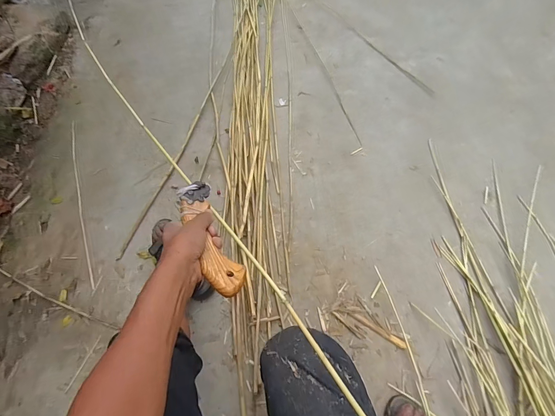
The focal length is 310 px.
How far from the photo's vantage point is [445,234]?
982 millimetres

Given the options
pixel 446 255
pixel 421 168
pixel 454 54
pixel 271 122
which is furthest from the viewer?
pixel 454 54

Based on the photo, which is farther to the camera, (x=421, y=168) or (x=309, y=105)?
(x=309, y=105)

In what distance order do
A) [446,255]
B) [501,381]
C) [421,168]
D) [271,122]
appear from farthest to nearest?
[271,122] → [421,168] → [446,255] → [501,381]

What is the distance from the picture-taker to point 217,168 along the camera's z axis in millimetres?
1132

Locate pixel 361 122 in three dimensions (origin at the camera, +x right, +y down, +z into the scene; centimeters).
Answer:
(32.9, -33.7, 123.2)

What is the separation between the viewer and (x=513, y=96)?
4.216 feet

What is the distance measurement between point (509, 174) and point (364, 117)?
547 mm

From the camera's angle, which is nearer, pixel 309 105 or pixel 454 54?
pixel 309 105

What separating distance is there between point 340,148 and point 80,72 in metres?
1.262

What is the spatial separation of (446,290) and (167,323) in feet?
2.648

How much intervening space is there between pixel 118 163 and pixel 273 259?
69.4cm

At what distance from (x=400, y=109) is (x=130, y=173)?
1.072 metres

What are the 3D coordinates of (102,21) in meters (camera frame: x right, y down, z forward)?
(-0.964, -1.026, 1.720)

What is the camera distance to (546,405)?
683mm

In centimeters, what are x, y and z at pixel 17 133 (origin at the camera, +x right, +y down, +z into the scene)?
(-103.9, -29.8, 125.2)

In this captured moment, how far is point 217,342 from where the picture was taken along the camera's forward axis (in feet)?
2.735

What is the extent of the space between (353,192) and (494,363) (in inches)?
23.42

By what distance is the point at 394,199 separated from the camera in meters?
1.050

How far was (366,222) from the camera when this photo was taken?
1.010 metres

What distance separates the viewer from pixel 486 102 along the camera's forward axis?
1264mm

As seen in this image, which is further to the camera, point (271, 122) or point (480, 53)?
point (480, 53)

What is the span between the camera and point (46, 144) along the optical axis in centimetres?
124.4
